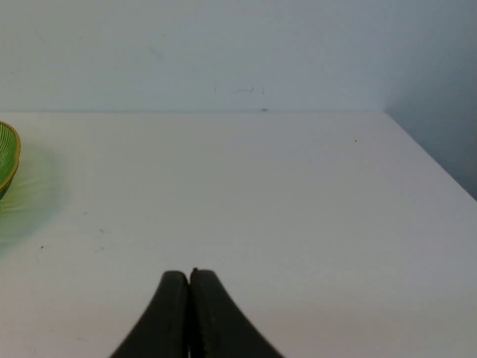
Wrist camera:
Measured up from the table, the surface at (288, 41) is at 9.1cm.
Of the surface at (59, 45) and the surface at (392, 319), the surface at (59, 45) is higher.
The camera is 24.5cm above the table.
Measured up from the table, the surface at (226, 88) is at 3.1cm.
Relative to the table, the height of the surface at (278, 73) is 5.0cm.
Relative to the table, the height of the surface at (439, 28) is 10.6cm.
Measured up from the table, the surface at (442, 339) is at 0.0cm.
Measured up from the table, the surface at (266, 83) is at 3.7cm.
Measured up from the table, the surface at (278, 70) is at 5.4cm.
